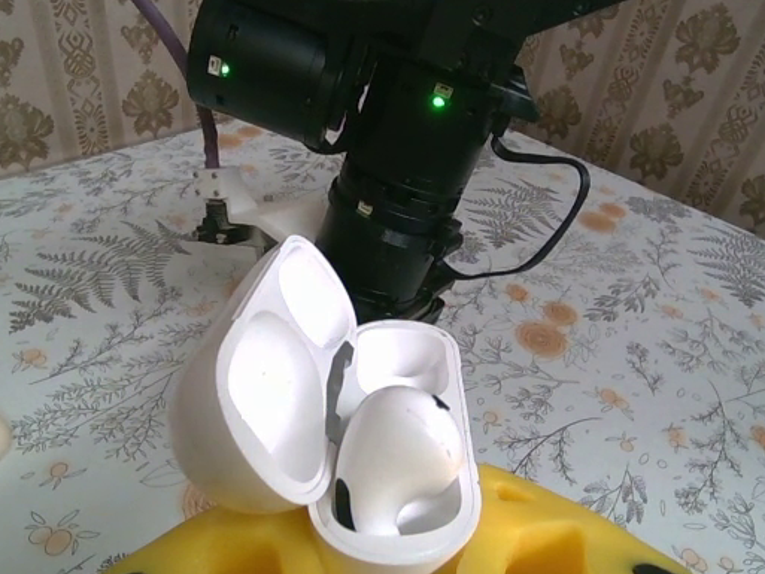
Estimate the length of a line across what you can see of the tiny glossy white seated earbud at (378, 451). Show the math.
Real size ≈ 1.2 cm
Opposite edges: (351, 424), (426, 499)
Apparent size = √((426 - 351)² + (499 - 424)²) = 106 px
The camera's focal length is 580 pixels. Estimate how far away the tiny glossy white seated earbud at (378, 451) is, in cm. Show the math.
Depth = focal length · real size / apparent size = 580 · 1.2 / 106 = 6.6 cm
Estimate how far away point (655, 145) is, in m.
0.724
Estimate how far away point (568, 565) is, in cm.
6.8
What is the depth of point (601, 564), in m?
0.062
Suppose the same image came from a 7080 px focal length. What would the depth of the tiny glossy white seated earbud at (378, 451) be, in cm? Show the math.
Depth = focal length · real size / apparent size = 7080 · 1.2 / 106 = 80.2 cm
